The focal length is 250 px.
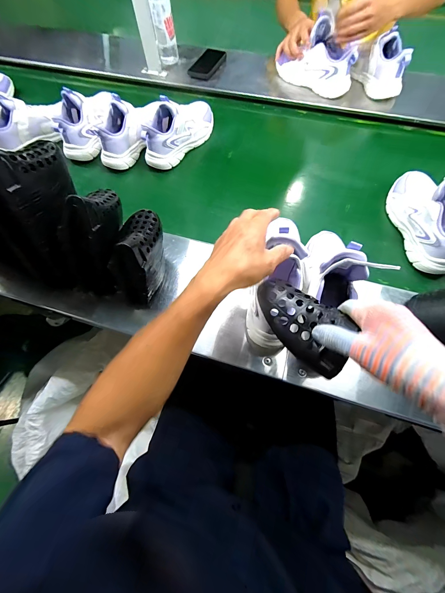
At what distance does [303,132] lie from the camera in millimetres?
742

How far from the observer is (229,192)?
69.8 cm

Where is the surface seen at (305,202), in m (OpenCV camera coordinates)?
(0.222, -0.250, 0.662)

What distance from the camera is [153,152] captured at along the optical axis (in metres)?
0.645

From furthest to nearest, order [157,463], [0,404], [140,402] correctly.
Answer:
1. [0,404]
2. [157,463]
3. [140,402]

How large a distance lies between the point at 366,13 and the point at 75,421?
103.1 cm

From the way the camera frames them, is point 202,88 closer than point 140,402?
No

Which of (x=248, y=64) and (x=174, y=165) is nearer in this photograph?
(x=174, y=165)

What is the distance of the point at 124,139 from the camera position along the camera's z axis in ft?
2.109

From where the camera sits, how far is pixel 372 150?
0.710 metres

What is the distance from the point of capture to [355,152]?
71.7cm

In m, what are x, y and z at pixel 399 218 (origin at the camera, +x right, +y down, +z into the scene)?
(0.409, -0.182, 0.574)

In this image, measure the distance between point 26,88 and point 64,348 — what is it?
90.8cm

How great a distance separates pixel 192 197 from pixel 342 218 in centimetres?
39.7

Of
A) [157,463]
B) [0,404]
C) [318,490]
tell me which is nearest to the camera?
[318,490]

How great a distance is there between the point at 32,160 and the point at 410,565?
1.273m

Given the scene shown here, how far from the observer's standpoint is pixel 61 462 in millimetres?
243

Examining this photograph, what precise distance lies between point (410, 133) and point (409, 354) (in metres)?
0.782

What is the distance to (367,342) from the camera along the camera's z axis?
246 millimetres

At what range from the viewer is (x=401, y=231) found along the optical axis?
0.579 metres

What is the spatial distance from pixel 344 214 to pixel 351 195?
70 mm

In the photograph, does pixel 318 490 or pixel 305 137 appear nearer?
pixel 318 490

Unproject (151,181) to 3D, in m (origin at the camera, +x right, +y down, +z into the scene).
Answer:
(-0.196, -0.321, 0.693)
